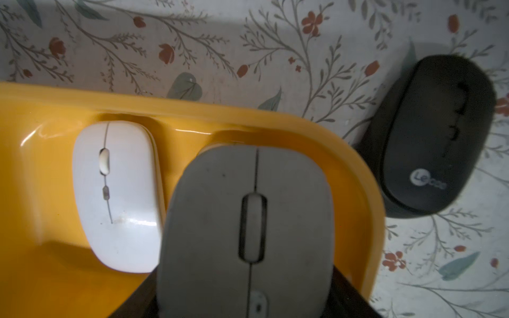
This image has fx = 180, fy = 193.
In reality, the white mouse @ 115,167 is 0.057 metres wide.
